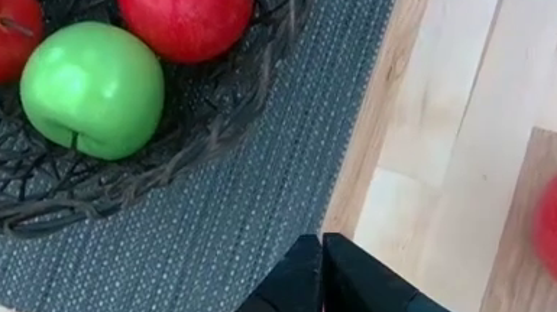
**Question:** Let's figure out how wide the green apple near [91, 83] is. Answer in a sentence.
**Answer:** A grasp on the green apple near [91, 83] requires a jaw opening of about 0.076 metres.

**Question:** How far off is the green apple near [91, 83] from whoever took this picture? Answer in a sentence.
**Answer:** The distance between the lens and the green apple near [91, 83] is 0.248 metres.

